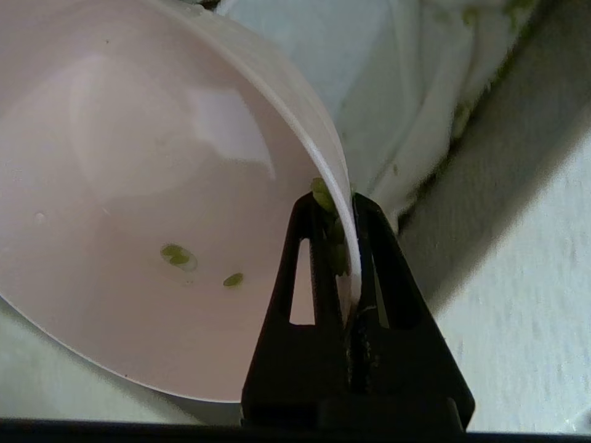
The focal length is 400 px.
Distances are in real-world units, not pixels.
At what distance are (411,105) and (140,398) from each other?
1.246 feet

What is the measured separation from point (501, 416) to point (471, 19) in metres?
0.328

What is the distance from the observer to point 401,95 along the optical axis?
39.6cm

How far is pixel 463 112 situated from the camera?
37.8cm

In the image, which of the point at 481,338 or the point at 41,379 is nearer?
the point at 481,338

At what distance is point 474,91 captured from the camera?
37.3 centimetres

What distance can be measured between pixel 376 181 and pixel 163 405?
0.303m

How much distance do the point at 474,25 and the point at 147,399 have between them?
0.453 meters

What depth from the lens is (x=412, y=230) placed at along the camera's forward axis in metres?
0.393

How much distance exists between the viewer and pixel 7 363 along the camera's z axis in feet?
1.350

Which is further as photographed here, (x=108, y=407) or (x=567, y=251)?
(x=108, y=407)

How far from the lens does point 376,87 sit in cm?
40.3

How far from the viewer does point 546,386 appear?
222 mm

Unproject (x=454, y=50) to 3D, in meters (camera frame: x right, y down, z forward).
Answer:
(0.149, -0.161, 0.370)

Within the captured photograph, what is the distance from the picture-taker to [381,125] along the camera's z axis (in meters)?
0.411

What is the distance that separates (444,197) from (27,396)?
1.546ft

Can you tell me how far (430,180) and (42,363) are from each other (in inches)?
16.91

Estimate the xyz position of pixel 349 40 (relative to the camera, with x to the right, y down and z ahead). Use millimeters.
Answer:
(54, -183, 399)

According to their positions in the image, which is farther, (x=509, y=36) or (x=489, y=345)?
(x=509, y=36)

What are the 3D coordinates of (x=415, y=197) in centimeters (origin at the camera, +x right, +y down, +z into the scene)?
(12.6, -2.6, 41.5)

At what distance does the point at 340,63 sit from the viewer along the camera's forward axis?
40.8 centimetres
